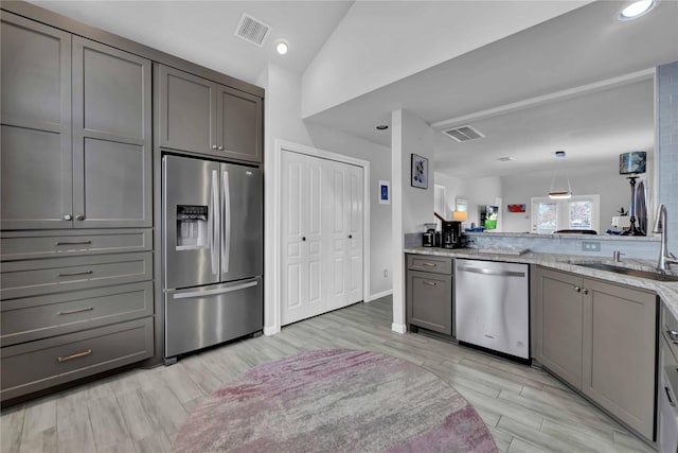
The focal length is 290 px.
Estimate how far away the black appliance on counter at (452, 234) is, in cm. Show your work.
Edge pixels: (451, 220), (451, 248)
Real span ≈ 32.1 cm
Apparent span = 248 − 220 = 28 px
Depth = focal length × real span ÷ apparent span = 290 × 32.1 ÷ 28 = 332.5 cm
